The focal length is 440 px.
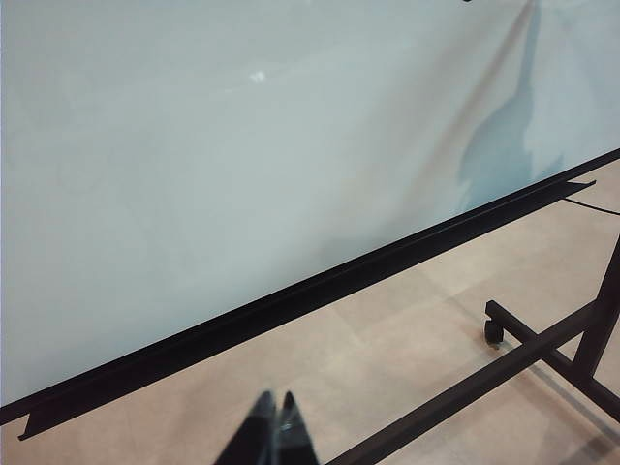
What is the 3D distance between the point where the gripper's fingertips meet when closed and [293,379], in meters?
1.191

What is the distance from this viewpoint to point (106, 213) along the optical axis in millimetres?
315

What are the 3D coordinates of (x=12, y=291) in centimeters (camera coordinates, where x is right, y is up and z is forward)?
(-21.6, -4.1, 31.1)

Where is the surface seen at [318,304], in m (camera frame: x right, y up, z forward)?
(0.000, -0.068, 0.418)

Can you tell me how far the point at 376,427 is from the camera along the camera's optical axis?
3.545 feet

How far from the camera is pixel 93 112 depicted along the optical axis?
0.923ft

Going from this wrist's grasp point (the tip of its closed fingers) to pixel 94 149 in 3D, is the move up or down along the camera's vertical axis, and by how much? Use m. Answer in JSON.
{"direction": "up", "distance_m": 0.093}

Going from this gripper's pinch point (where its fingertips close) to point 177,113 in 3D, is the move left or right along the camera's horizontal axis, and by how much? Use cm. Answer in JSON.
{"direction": "left", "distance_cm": 8.8}

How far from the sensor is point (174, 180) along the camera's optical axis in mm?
326

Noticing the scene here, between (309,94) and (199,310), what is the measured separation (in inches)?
8.23

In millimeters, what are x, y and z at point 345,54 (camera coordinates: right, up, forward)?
(21, 137, 339)

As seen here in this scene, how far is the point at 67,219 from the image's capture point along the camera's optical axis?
12.01 inches

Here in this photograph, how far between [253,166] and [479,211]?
0.283m

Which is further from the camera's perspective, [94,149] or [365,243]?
[365,243]

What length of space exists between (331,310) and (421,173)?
1037mm

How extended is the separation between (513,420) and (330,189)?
0.880 m

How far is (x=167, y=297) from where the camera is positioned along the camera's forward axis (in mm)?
371

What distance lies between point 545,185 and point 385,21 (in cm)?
32.1

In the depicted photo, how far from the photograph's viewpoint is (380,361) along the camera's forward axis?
48.76 inches

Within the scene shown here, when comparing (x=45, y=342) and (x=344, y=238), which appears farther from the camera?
(x=344, y=238)

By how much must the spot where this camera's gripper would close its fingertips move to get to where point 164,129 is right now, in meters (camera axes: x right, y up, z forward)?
(-0.097, 0.110, 0.210)

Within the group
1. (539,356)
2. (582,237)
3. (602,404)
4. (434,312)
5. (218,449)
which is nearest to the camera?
(539,356)

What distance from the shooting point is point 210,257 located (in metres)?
0.371

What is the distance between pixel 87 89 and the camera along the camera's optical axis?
10.79 inches

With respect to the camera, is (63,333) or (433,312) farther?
(433,312)

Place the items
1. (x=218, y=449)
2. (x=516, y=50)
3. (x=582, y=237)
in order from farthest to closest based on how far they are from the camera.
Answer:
(x=582, y=237) → (x=218, y=449) → (x=516, y=50)

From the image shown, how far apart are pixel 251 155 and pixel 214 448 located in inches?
38.15
